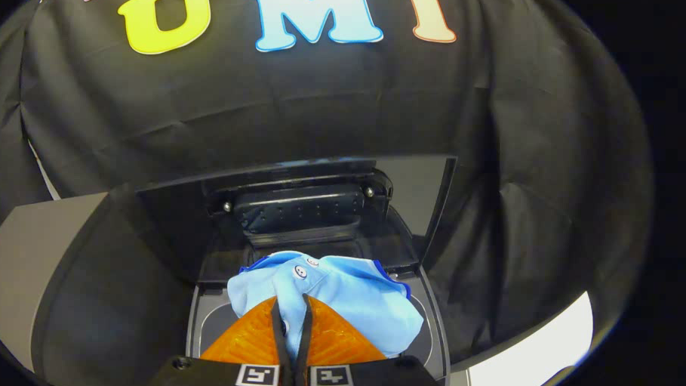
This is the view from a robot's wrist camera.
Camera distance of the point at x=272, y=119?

That's 64 cm.

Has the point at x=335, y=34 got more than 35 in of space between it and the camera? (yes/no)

No

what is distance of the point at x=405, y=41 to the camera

55 cm from the camera.

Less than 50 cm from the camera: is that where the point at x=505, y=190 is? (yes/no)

No

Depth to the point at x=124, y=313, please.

Depth: 16 cm.

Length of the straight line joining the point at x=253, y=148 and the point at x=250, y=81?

~23 cm

